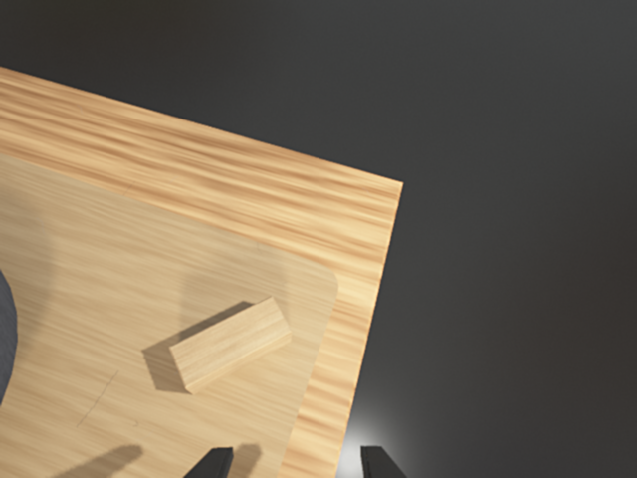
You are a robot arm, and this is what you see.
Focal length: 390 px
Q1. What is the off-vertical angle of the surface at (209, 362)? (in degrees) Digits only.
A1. 90

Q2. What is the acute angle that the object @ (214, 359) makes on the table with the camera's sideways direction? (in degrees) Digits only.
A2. 30

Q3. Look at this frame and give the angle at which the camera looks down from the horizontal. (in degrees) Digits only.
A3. 61

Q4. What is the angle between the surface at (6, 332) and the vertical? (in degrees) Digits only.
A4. 63

